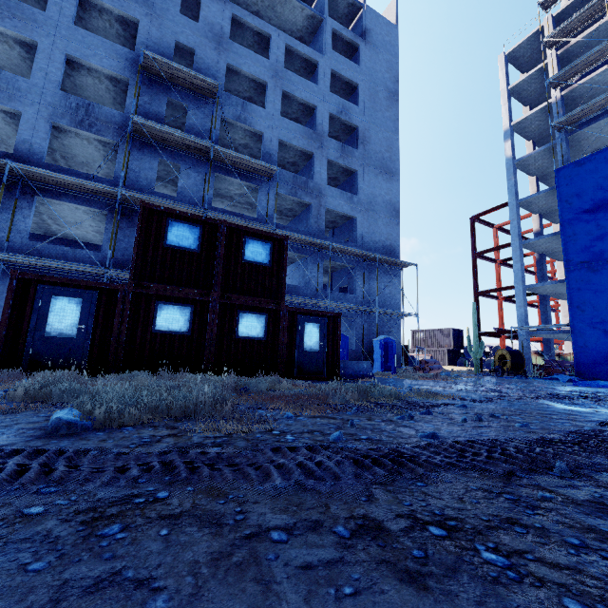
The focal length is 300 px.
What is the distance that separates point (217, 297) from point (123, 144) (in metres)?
12.8

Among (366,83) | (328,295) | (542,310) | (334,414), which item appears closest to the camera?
(334,414)

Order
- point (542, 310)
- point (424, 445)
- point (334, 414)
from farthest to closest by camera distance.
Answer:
1. point (542, 310)
2. point (334, 414)
3. point (424, 445)

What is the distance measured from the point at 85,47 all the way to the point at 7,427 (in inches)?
853

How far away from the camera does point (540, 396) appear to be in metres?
9.01

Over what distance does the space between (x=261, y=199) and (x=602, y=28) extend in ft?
101

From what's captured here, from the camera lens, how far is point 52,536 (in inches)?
53.3

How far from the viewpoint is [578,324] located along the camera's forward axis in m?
21.2

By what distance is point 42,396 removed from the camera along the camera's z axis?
4.55m

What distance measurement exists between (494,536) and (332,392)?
14.1 ft

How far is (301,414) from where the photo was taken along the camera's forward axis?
4453mm

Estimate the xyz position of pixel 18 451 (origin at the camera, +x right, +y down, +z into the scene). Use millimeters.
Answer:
(-2166, 1121, 2307)

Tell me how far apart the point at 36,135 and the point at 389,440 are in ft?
66.9

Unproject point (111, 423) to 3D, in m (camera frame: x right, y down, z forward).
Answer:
(-2.11, 1.31, 3.34)

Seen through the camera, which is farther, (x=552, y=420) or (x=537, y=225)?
(x=537, y=225)

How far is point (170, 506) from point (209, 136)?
21.0 m

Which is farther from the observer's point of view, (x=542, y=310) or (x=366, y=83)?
(x=542, y=310)

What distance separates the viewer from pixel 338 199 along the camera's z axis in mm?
23047

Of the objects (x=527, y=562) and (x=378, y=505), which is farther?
(x=378, y=505)

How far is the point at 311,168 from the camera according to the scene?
23.7 metres

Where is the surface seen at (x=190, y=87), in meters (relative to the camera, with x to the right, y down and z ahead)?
(-6.79, -12.93, 18.19)

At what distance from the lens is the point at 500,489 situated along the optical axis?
209 centimetres

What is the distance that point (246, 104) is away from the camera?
20375 millimetres
